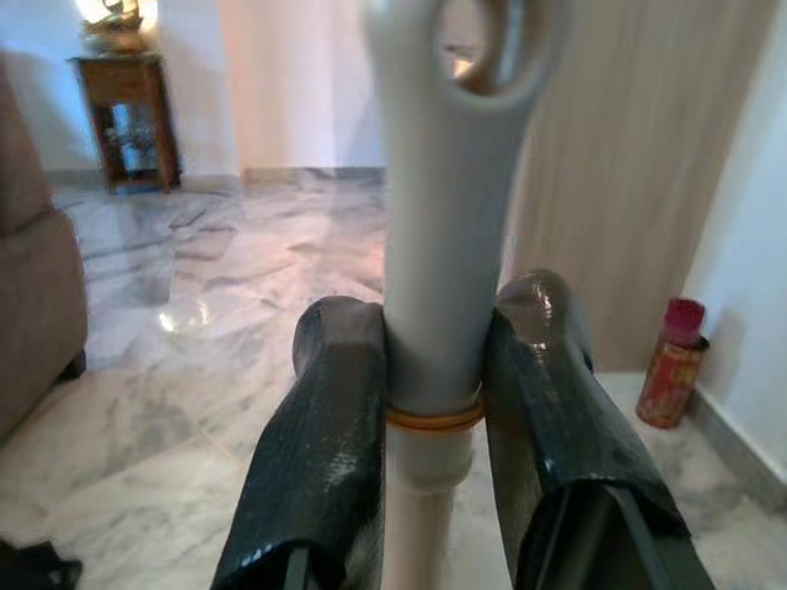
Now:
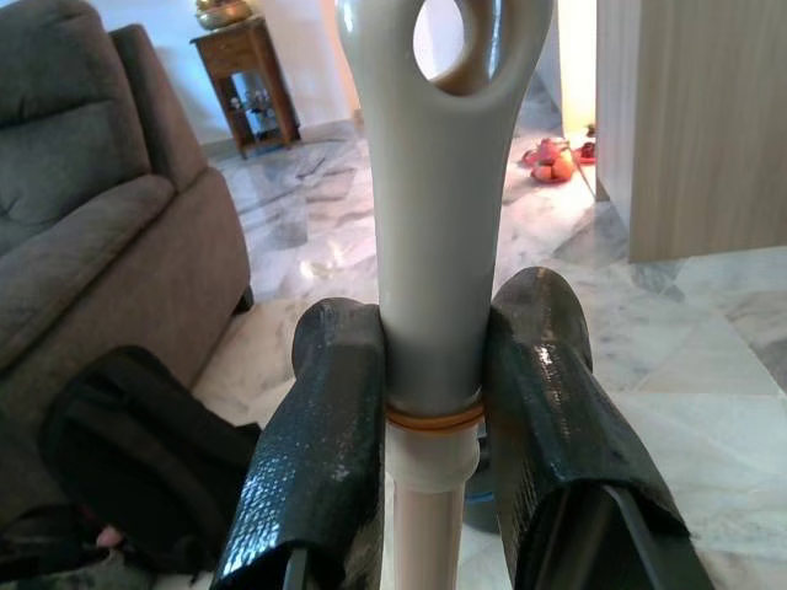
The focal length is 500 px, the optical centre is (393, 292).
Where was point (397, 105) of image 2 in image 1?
moved
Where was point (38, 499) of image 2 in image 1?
out of view
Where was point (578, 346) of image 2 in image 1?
on the gripper
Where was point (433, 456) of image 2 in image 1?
on the gripper
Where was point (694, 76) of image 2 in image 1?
[569, 213]
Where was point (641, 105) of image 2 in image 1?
[523, 229]
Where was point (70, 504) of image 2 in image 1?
out of view
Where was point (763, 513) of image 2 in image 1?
out of view
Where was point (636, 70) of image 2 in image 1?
[522, 197]
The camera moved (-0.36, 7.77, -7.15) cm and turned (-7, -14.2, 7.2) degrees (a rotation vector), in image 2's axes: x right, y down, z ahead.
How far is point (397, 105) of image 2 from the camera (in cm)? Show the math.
Match in image 1: it moved, so can't triangulate
Estimated depth ≈ 6.5 cm
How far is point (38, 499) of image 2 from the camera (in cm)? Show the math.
Match in image 1: out of view, so can't triangulate
Estimated depth ≈ 84.2 cm
